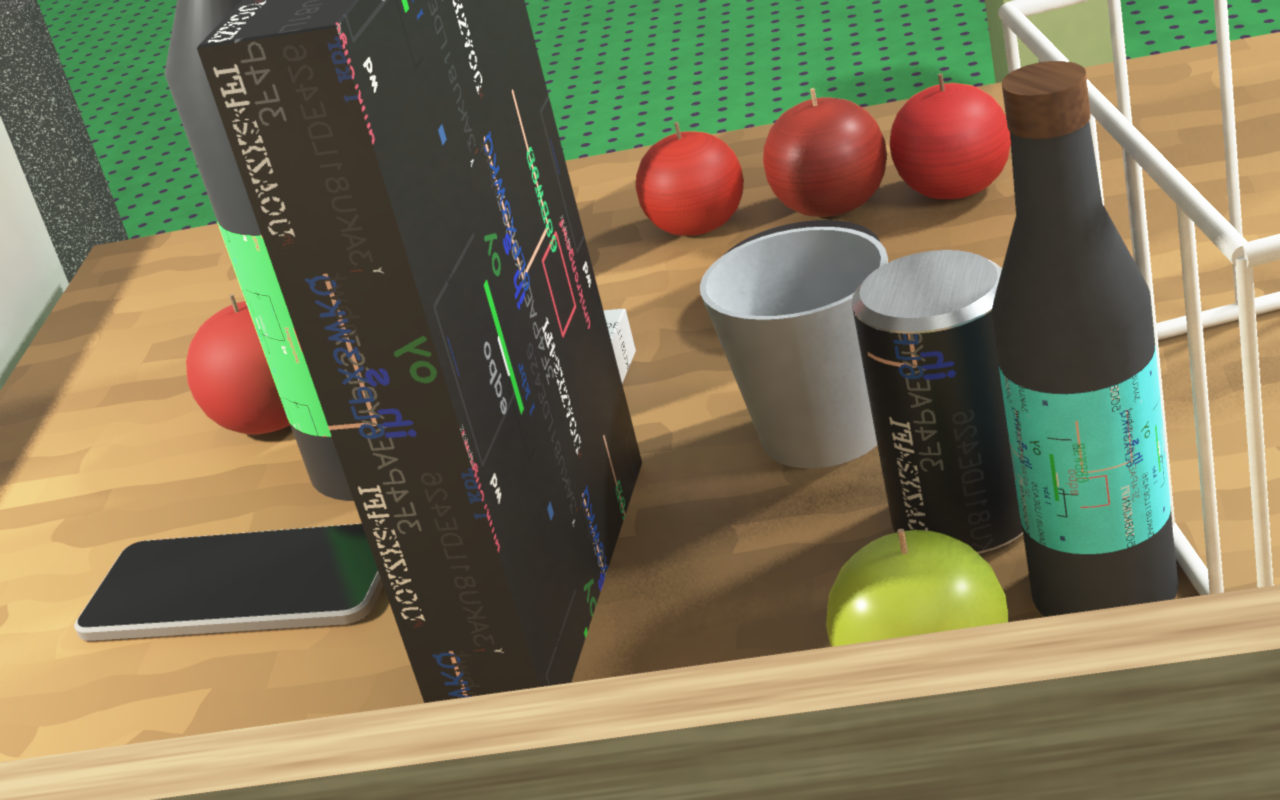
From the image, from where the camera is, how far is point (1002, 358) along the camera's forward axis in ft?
2.478

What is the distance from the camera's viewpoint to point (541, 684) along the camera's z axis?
80.3cm

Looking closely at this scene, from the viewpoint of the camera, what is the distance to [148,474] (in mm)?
1083

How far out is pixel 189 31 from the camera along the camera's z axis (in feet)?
2.950

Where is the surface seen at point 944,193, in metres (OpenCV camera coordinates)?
(0.177, -0.120, 1.138)

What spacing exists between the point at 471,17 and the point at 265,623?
12.25 inches

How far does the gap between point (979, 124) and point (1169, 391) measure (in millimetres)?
247

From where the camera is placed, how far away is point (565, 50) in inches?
134.32

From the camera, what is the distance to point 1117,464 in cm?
75.4

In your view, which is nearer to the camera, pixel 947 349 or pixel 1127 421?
pixel 1127 421

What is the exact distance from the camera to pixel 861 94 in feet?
9.719

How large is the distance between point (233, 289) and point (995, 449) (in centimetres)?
61.4

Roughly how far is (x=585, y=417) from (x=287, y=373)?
0.577 ft

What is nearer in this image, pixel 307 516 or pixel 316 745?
pixel 316 745

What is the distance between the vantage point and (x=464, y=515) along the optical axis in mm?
759

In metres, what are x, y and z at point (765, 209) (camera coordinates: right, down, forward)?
(0.077, -0.117, 1.203)

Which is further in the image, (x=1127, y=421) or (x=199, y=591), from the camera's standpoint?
(x=199, y=591)
